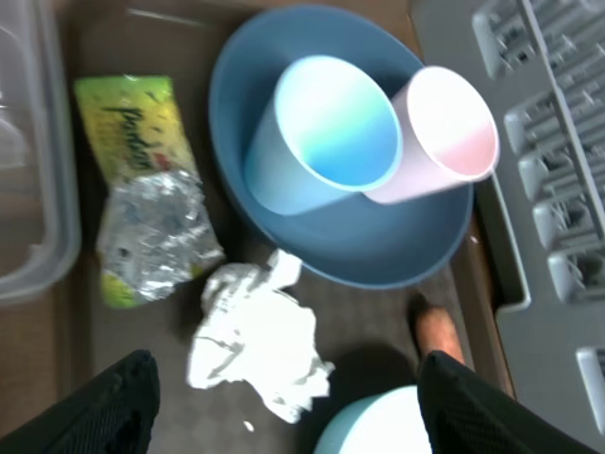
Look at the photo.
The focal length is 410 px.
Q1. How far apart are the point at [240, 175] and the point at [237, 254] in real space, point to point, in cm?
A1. 5.2

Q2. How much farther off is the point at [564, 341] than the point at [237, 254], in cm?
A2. 4.9

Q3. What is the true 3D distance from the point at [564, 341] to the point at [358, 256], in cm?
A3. 17.0

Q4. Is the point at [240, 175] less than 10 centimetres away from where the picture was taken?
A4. No

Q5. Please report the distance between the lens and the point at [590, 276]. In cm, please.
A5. 29.7

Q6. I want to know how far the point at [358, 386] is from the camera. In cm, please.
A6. 27.5

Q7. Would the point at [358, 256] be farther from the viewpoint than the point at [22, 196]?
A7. Yes

